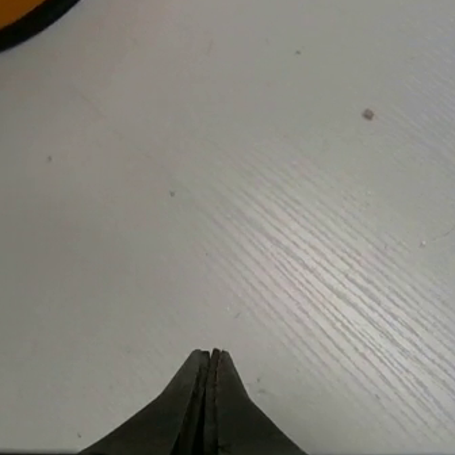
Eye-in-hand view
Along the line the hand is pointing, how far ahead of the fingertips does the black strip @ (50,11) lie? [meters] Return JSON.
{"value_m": 0.266}
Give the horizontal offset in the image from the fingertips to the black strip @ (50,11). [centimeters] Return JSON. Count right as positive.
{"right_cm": -10.9}
